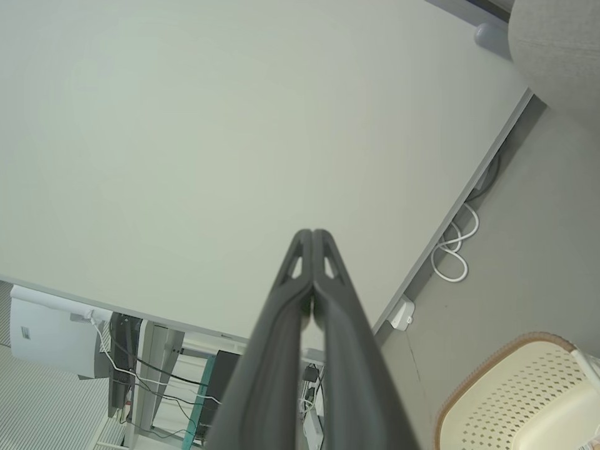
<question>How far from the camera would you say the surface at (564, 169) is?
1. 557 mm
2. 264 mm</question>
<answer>1</answer>
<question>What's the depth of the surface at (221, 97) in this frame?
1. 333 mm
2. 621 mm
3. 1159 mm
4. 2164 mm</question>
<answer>2</answer>
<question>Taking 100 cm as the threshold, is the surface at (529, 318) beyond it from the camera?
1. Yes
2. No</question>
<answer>2</answer>
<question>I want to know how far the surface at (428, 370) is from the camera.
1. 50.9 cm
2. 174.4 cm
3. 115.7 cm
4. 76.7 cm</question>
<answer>4</answer>
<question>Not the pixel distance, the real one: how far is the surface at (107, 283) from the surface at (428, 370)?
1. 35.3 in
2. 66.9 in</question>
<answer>1</answer>
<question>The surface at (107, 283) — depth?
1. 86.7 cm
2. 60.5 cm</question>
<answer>1</answer>
